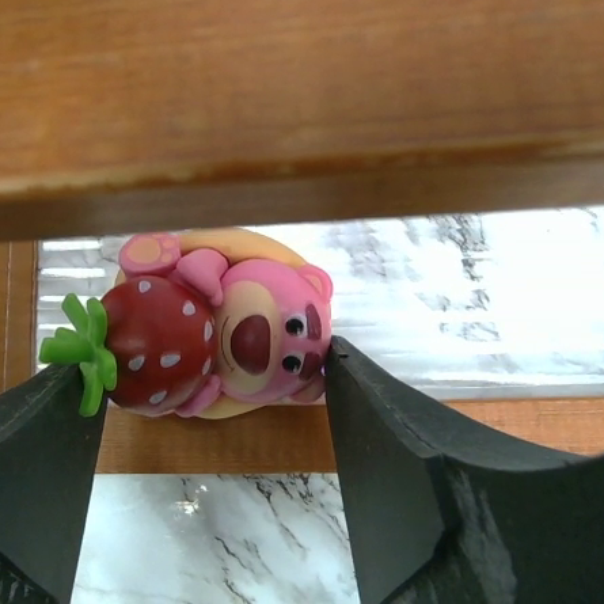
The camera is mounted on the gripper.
How close are the fingertips to the ringed toy, distance-wise? Reply in plain English.
Answer:
It's 2.7cm.
